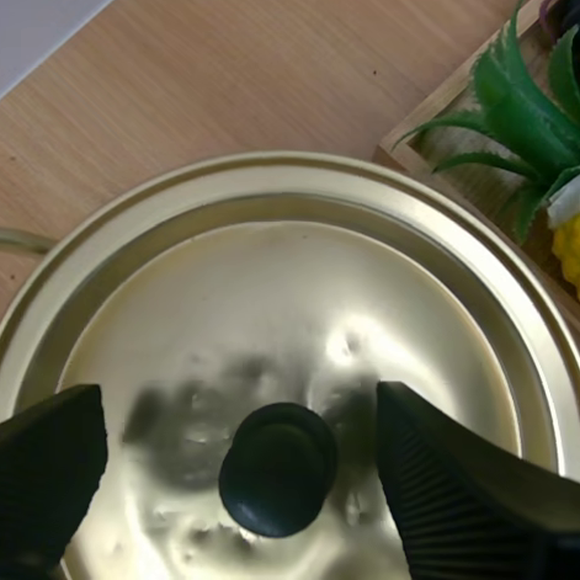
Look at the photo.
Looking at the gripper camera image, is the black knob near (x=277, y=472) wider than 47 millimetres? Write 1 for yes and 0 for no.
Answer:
0
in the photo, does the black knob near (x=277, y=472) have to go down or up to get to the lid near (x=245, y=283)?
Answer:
up
